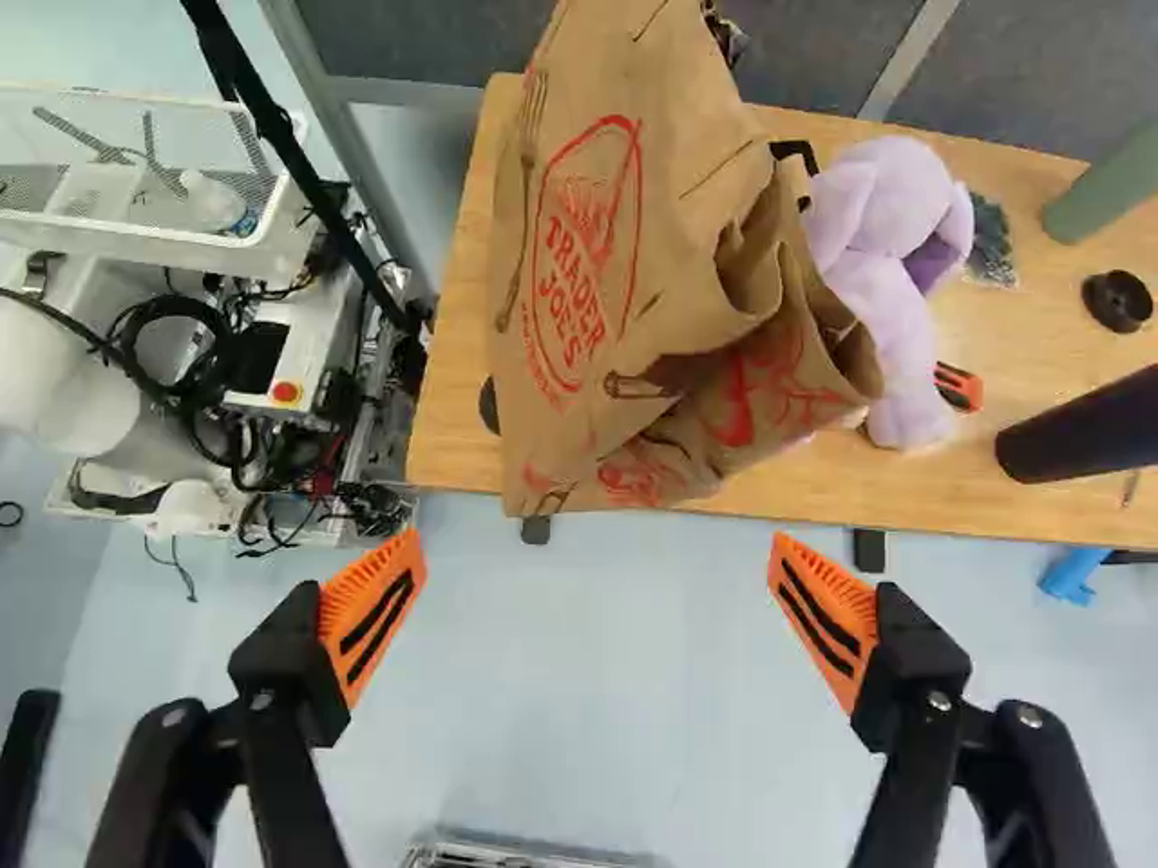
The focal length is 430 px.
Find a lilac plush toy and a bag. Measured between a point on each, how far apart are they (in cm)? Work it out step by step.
Lilac plush toy: at (891, 217), depth ≈ 37.8 cm
Bag: at (673, 342), depth ≈ 14.3 cm
Difference in the image plane ≈ 29.0 cm
Depth difference = 37.8 − 14.3 = 23.5 cm
Distance = √(difference in the image plane² + depth difference²) = √(29.0² + 23.5²) = 37.3 cm
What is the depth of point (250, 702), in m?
0.102
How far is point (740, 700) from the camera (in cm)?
104.0
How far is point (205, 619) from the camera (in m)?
1.033
